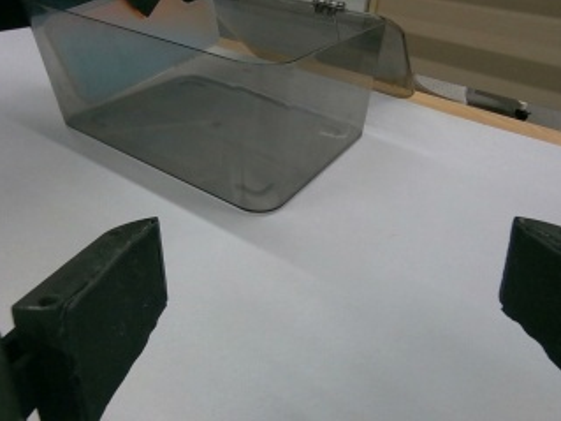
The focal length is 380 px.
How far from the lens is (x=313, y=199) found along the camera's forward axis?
269mm

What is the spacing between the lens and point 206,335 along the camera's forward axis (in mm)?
184

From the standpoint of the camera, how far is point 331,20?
32.6 centimetres

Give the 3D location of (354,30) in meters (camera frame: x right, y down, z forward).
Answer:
(0.063, -0.152, 0.319)

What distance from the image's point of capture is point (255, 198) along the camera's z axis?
0.247 m

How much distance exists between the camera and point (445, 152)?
1.086 feet

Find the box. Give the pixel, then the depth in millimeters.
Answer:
(218, 111), 221 millimeters

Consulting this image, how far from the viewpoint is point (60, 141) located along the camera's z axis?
0.317 m

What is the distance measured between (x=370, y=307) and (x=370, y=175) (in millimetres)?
129

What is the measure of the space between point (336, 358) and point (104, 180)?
20.3 cm

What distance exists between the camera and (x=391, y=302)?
202 mm

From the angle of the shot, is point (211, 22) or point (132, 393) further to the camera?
point (211, 22)

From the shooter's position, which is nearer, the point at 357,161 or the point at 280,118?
the point at 280,118

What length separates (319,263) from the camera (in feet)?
0.729

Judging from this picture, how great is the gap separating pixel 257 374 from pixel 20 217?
0.182 metres

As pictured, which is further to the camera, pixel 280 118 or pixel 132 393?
pixel 280 118

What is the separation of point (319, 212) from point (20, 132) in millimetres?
259

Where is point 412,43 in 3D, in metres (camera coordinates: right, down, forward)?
(0.478, -0.604, 1.349)
